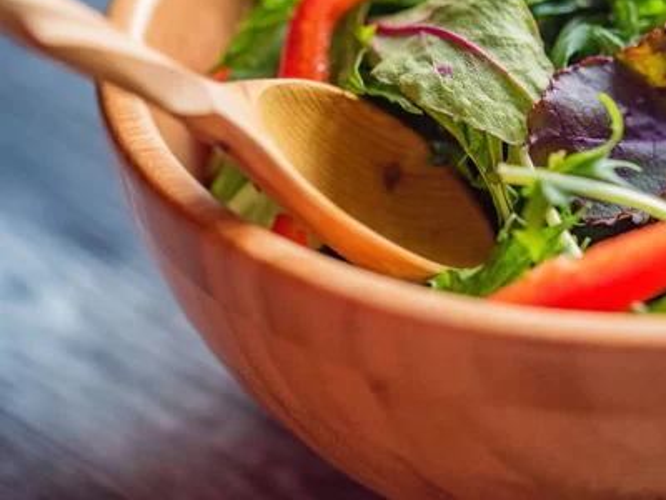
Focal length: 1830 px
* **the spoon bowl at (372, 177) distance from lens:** 38 centimeters
